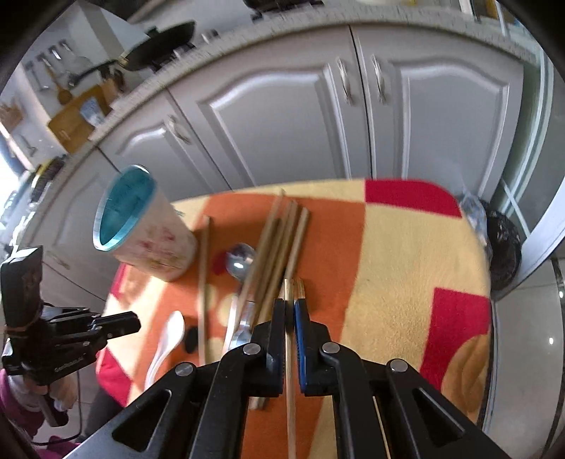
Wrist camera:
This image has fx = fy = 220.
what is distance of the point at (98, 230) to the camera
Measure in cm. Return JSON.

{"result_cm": 22.3}

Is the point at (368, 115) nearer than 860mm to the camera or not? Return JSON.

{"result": true}

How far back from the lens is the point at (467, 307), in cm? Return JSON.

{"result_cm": 15.2}

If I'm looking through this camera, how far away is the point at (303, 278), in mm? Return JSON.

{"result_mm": 229}

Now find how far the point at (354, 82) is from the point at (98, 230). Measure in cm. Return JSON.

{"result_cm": 52.3}

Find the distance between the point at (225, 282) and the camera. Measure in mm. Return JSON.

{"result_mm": 259}

